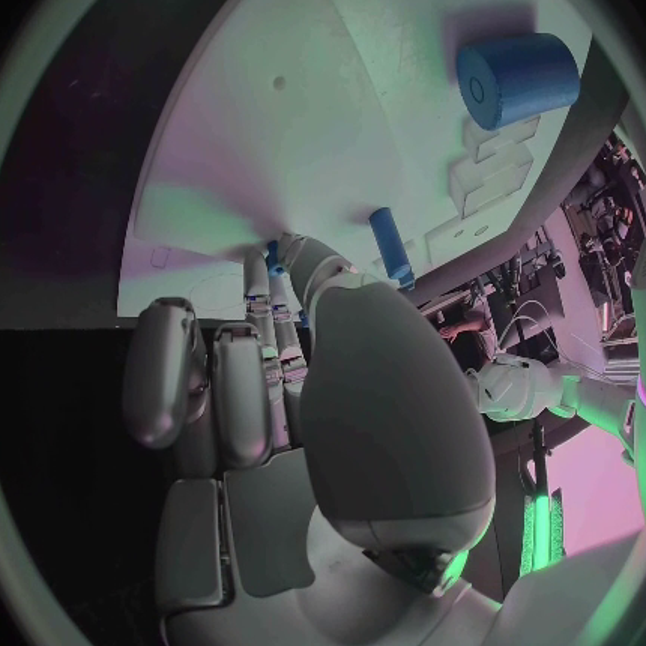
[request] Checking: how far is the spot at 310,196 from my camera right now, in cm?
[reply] 10.6
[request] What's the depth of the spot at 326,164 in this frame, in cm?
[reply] 9.2
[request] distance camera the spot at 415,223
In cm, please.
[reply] 17.2
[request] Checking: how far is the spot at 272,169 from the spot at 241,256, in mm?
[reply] 61
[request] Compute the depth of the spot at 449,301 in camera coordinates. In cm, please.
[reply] 157.8
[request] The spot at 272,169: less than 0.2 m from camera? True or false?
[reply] True
